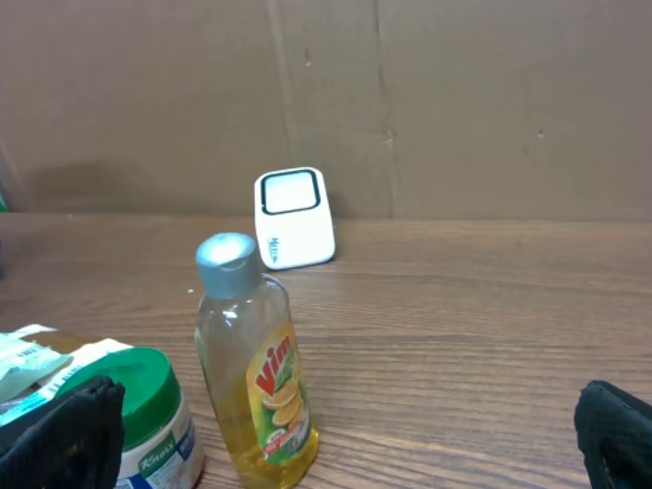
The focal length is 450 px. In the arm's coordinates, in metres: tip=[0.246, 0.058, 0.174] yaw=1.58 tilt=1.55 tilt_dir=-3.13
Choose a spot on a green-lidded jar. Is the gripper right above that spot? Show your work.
Green-lidded jar: at (162, 459)
Going straight down, the gripper lands: below the picture
Error right in the picture ≈ -0.131 m
Error up in the picture ≈ 0.107 m
Picture right, in the arm's axes = (cos(yaw), sin(yaw)) = (cos(1.58), sin(1.58)) = (-0.009, 1.000)
Picture up, in the arm's axes = (-sin(yaw), cos(yaw)) = (-1.000, -0.009)
Move = error right × picture right + error up × picture up = -0.131 × (-0.009, 1.000) + 0.107 × (-1.000, -0.009) = (-0.106, -0.132) m
Goal = tip + move = (0.246, 0.058) + (-0.106, -0.132) = (0.140, -0.074) m
Distance to move = √((-0.106)² + (-0.132)²) = 0.169 m
Lined up (within 0.02 m)? 0.169 ≥ 0.02, so no
